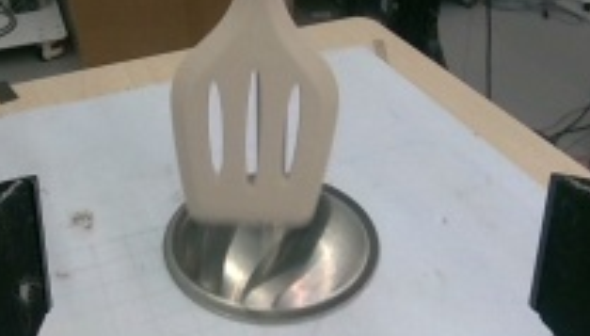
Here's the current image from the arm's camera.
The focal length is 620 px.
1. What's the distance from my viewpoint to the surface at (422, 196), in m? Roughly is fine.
0.48 m.
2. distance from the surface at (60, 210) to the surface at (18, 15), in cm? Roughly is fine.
194 cm.
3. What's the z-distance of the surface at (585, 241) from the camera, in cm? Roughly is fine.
9 cm.
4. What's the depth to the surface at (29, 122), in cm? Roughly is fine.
55 cm.
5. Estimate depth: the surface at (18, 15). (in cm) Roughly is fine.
211 cm.
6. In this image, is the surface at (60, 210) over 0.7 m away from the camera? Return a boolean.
False
